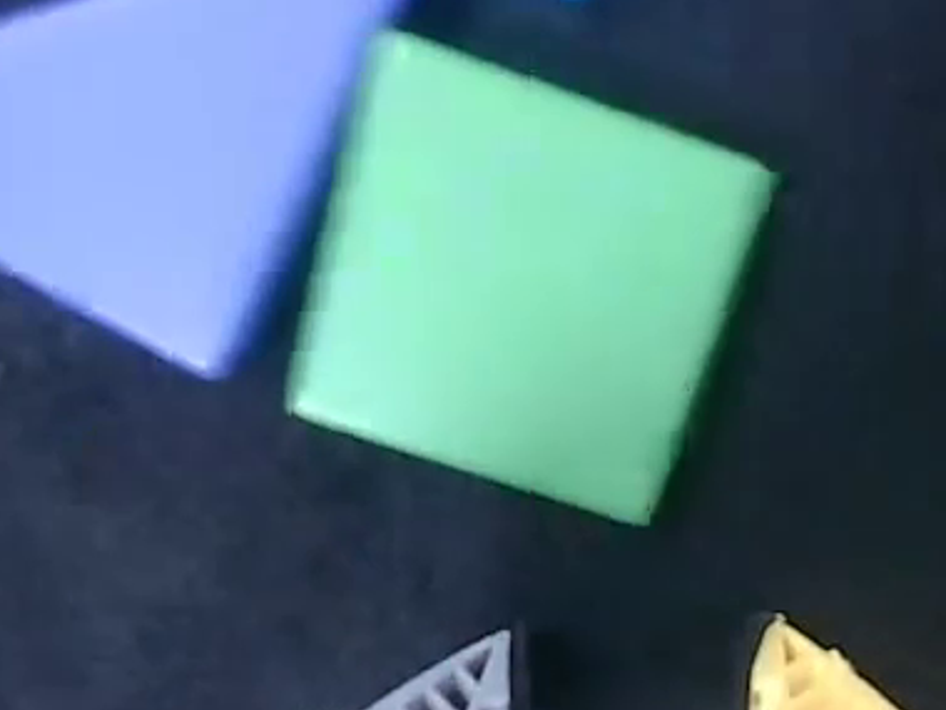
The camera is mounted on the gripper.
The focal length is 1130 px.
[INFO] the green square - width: 36 millimetres
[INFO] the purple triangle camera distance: 99 millimetres
